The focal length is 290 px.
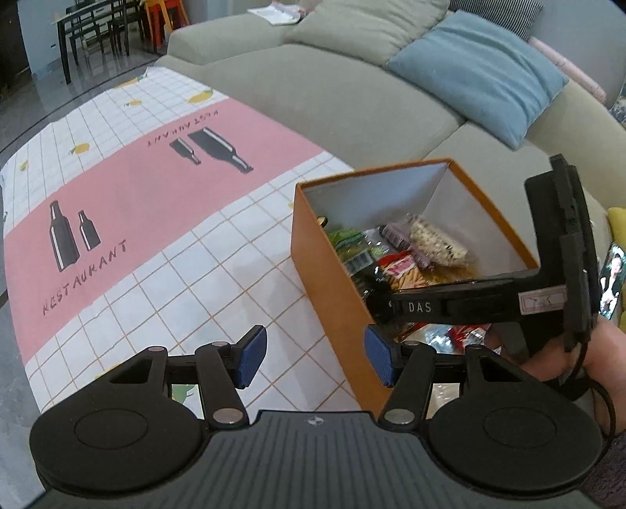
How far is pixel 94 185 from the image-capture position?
0.389 meters

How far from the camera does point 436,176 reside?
341 millimetres

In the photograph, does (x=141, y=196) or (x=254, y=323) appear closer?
(x=254, y=323)

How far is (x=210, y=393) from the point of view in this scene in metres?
0.070

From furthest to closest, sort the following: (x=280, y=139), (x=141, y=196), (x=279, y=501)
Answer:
(x=280, y=139) → (x=141, y=196) → (x=279, y=501)

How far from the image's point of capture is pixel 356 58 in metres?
0.737

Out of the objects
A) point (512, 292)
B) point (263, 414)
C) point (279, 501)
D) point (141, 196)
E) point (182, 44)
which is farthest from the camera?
point (182, 44)

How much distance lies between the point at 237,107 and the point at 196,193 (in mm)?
266

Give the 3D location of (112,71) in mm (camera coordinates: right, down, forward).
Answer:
(-1834, -1738, 1746)

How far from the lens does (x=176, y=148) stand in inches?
17.72

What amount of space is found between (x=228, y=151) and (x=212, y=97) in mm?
235

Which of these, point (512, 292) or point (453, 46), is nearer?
point (512, 292)

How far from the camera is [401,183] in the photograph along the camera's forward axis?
32.5 cm

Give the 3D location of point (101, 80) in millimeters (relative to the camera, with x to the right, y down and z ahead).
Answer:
(-1844, -1570, 1641)

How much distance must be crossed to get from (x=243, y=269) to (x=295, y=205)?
0.358ft

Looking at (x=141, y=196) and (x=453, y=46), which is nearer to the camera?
(x=141, y=196)

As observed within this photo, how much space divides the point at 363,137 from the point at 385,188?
25.0 cm

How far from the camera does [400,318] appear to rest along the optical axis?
0.192 m

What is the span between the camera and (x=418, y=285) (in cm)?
27.7

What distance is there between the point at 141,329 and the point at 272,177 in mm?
283

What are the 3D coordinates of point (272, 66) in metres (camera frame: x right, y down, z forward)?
(-0.118, -0.543, 0.677)

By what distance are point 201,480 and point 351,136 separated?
557 millimetres

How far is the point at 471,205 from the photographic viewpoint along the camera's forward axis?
31.6cm
